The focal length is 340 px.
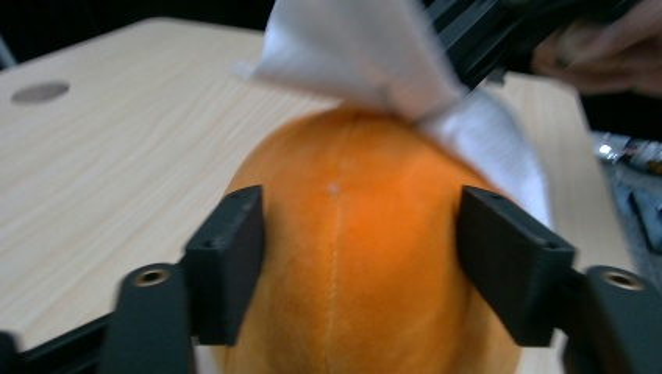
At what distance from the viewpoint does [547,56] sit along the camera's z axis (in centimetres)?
16.1

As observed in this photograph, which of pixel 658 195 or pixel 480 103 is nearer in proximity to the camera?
pixel 480 103

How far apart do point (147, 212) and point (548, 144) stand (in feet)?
1.059

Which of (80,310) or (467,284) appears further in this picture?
(80,310)

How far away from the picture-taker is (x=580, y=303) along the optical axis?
63 millimetres

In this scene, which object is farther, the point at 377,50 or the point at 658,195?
the point at 658,195

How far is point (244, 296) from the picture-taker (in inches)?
3.01

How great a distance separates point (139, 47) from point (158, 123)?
21.0cm

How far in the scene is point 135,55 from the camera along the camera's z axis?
42.1 centimetres

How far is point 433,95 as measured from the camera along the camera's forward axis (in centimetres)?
10.7

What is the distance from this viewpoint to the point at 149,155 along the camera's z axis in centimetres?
26.7

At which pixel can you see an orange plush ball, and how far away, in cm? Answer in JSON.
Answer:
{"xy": [355, 257], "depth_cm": 7.9}

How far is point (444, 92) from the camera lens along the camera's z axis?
10.6cm

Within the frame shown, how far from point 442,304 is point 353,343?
0.025m

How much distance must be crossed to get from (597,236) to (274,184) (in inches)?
8.82

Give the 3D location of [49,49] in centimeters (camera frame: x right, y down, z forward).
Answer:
(-120.8, -59.3, 144.6)

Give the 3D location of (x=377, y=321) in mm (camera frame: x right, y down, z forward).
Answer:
(11, 31, 78)

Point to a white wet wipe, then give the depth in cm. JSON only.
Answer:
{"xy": [375, 55], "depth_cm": 9.9}

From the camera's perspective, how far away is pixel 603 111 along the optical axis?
1156 millimetres
